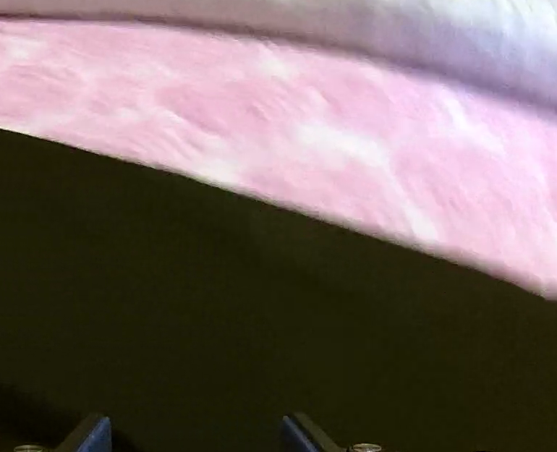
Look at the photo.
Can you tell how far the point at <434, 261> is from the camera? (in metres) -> I'd say 0.281 metres.
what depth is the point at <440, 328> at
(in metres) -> I'd say 0.239 metres.
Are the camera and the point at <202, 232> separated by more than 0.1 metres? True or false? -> true
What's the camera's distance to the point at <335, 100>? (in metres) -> 0.459 metres from the camera.
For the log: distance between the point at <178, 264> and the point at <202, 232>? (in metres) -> I get 0.028 metres.
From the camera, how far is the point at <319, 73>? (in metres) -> Close to 0.503 metres.
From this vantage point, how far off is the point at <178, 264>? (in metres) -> It's roughly 0.253 metres from the lens.
